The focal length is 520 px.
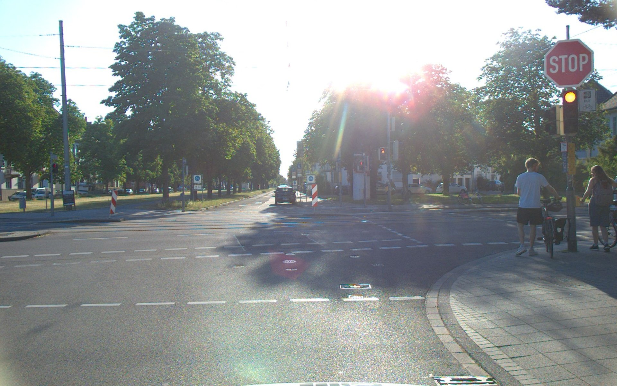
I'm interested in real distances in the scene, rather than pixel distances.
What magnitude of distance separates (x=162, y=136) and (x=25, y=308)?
29676 mm

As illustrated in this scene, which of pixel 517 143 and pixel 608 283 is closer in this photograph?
pixel 608 283

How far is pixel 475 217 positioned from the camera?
20.0 meters

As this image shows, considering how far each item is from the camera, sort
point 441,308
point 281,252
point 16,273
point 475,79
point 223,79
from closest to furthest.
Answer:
1. point 441,308
2. point 16,273
3. point 281,252
4. point 475,79
5. point 223,79

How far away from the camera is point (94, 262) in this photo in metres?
10.7

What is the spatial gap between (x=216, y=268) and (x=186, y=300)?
2684mm

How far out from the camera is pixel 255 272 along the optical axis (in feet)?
30.3

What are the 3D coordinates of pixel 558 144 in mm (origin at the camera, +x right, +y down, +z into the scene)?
(15741, -2751, 33335)

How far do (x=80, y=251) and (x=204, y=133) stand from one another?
81.9 ft

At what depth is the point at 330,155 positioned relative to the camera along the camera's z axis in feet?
166

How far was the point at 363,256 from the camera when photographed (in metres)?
11.1

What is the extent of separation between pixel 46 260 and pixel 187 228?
7.07 m

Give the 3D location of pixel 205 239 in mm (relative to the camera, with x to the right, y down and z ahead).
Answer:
(-2989, 1315, 14354)

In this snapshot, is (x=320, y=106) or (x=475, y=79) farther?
(x=320, y=106)

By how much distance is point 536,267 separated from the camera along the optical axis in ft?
29.0

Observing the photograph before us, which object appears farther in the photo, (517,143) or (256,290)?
(517,143)

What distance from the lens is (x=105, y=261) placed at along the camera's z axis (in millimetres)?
10799

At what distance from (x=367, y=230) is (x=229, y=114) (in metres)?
32.4

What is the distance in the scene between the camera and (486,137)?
117 ft

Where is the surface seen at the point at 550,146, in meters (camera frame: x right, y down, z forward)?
(15.15, -2.62, 33.09)

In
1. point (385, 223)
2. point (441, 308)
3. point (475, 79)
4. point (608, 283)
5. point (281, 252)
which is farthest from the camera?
point (475, 79)

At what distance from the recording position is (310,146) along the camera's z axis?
46435 millimetres

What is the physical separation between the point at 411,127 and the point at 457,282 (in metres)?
24.7
